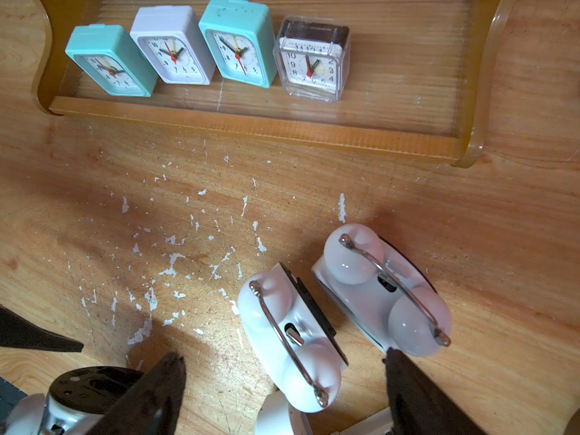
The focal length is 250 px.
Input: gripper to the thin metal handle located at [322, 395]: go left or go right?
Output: That's right.
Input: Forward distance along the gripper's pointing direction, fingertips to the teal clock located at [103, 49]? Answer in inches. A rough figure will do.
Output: Still 9 inches.
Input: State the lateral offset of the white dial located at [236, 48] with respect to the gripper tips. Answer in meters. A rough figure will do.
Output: 0.05 meters to the left to line up with the white dial located at [236, 48].
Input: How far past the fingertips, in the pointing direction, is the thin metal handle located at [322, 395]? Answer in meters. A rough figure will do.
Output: Around 0.02 meters forward.
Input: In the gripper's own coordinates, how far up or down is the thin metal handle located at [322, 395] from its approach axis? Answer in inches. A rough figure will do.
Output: The TCP, moving up or down in the gripper's own frame to center on the thin metal handle located at [322, 395], needs to go 2 inches down.
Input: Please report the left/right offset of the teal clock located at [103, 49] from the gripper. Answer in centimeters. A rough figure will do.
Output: Maybe 18 centimeters to the left.
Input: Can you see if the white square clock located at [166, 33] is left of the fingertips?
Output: yes
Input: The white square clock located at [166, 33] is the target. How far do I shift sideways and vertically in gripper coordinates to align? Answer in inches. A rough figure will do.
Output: The sideways and vertical offset from the gripper's axis to the white square clock located at [166, 33] is 4 inches to the left and 5 inches up.
